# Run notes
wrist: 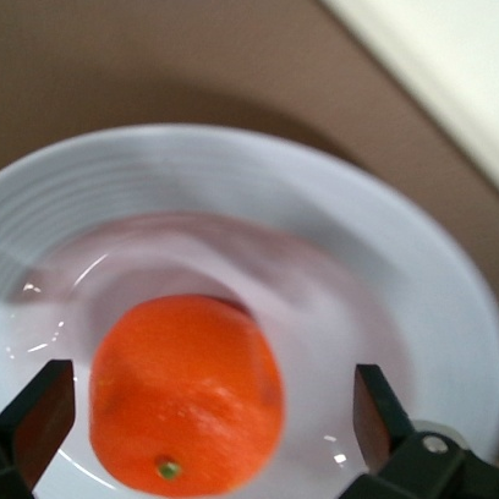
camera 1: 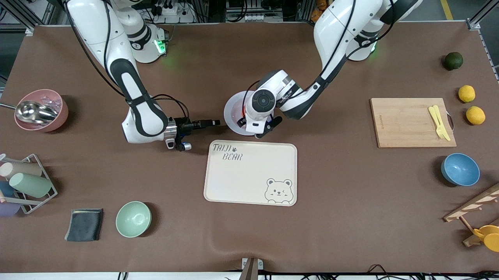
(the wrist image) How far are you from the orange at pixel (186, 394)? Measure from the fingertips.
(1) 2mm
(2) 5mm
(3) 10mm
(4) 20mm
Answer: (4)
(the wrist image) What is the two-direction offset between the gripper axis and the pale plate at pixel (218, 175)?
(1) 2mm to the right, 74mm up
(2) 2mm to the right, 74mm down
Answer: (1)
